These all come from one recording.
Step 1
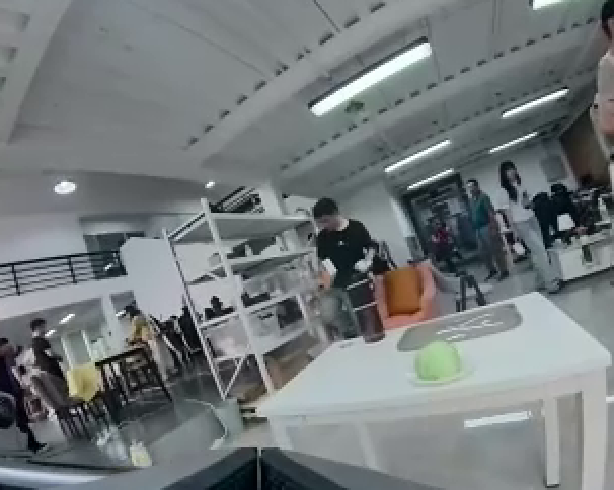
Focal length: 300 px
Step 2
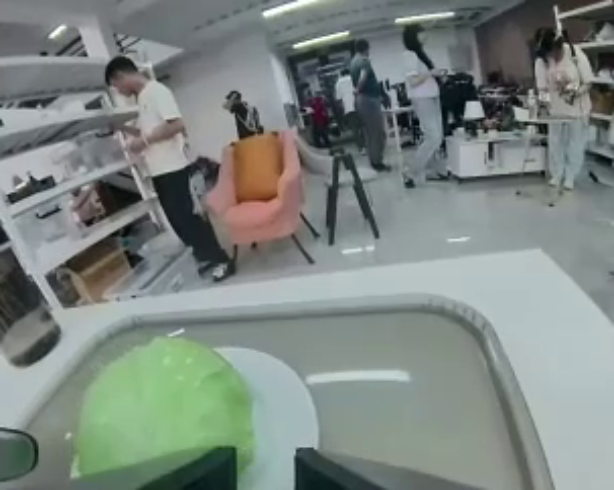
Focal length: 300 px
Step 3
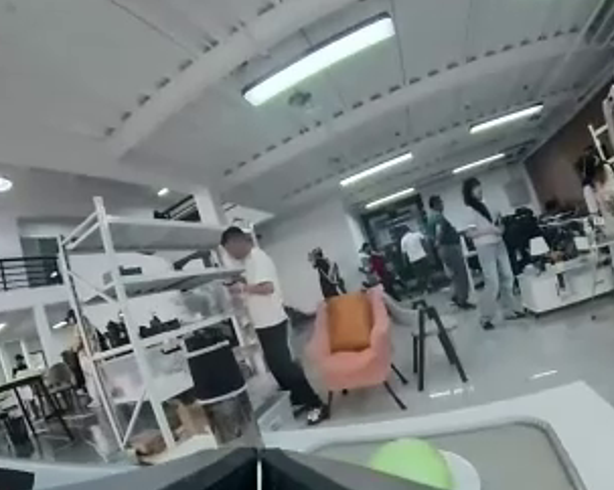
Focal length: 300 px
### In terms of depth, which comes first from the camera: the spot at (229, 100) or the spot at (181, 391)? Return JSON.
{"result": "spot at (181, 391)"}

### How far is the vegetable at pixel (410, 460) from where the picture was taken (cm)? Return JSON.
{"result_cm": 26}

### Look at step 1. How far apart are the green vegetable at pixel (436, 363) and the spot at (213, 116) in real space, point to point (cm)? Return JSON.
{"result_cm": 309}

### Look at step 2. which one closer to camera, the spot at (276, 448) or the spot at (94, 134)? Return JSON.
{"result": "spot at (276, 448)"}

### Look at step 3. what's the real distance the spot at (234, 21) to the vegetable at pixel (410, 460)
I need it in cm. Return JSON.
{"result_cm": 255}

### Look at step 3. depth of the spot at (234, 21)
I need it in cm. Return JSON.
{"result_cm": 194}

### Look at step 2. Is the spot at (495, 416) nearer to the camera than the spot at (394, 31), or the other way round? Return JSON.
{"result": "spot at (495, 416)"}

